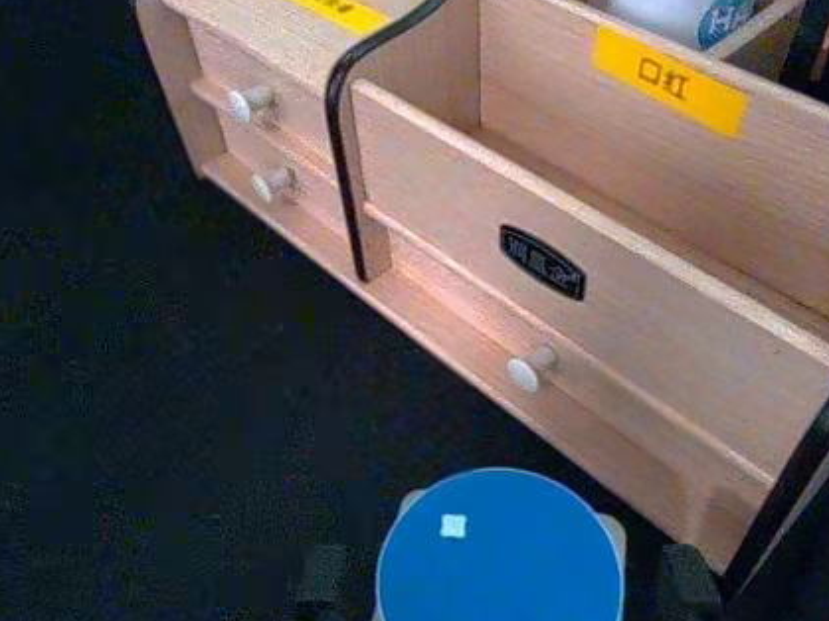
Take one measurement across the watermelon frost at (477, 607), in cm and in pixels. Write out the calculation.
True size ≈ 5.2 cm
Opposite edges: (374, 607), (624, 607)
Apparent size = 624 − 374 = 250 px
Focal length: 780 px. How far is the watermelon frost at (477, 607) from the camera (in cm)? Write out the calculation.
Depth = focal length × true size ÷ apparent size = 780 × 5.2 ÷ 250 = 16.2 cm
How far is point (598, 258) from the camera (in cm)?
19.5
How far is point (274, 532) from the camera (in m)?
0.237
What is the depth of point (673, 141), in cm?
22.9
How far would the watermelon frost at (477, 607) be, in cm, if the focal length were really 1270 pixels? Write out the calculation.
Depth = focal length × true size ÷ apparent size = 1270 × 5.2 ÷ 250 = 26.4 cm
